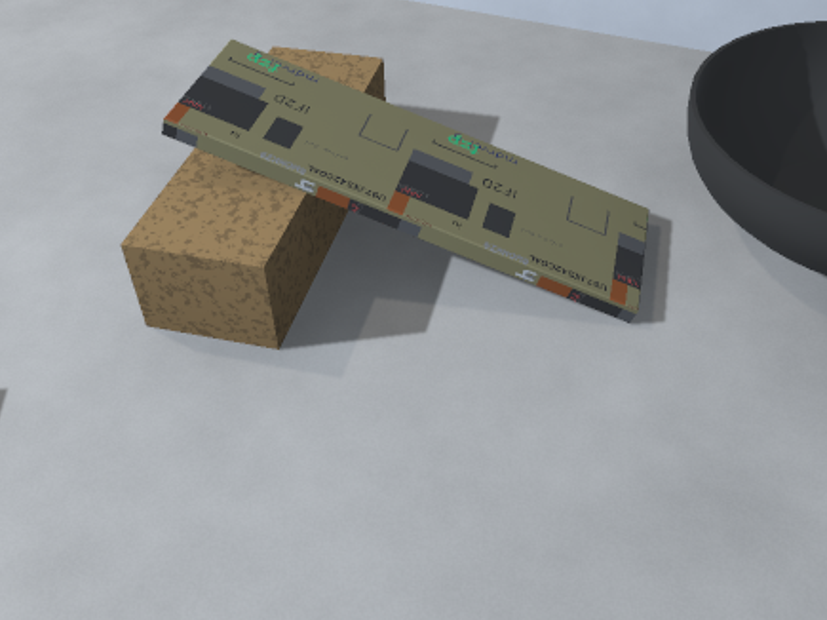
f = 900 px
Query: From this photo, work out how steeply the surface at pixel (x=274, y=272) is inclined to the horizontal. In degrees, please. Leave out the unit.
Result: 90
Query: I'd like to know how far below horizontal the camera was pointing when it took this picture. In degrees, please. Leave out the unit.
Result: 45
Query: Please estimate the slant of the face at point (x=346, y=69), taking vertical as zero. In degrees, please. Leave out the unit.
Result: 90
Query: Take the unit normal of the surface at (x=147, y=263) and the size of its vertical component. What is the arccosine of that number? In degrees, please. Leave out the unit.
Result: 90
